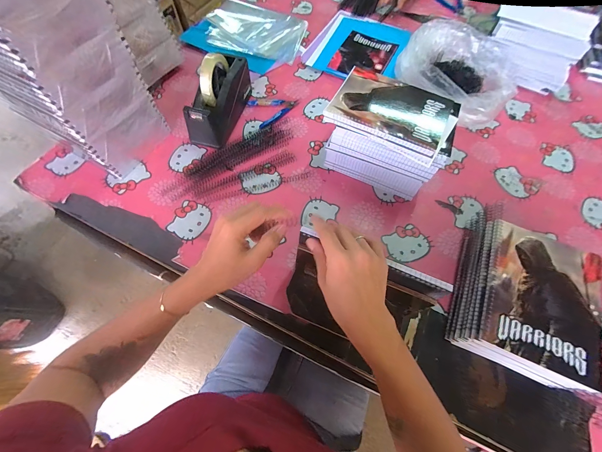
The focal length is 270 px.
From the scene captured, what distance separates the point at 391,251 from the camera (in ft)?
1.677

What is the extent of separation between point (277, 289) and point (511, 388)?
0.395 meters

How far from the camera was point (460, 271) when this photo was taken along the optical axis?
488 mm

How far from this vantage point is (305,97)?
27.33 inches

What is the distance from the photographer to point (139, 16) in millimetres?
596

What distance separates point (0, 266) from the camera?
3.925 feet

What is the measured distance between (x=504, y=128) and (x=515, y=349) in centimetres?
56.5

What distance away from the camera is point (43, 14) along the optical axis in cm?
33.6

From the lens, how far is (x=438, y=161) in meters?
0.464

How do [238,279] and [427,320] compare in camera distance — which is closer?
[238,279]

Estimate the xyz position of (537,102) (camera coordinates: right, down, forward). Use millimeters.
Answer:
(641, -336, 729)

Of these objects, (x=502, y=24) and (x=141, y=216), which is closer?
(x=141, y=216)

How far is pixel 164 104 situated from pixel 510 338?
2.762ft

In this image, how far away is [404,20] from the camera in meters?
0.883

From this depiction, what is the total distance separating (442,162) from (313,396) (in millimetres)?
509

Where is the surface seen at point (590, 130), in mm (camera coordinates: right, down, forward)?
(723, -238, 671)

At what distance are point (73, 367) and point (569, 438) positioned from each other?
68.0 centimetres

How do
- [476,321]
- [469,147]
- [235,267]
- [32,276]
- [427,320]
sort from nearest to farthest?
1. [235,267]
2. [476,321]
3. [427,320]
4. [469,147]
5. [32,276]

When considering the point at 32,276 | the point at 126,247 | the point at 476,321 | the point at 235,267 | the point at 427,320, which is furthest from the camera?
the point at 32,276

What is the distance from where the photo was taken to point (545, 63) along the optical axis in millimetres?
688

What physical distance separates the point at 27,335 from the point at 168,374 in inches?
23.47

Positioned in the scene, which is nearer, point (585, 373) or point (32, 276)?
point (585, 373)

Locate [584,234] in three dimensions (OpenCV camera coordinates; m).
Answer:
(0.577, 0.017, 0.548)
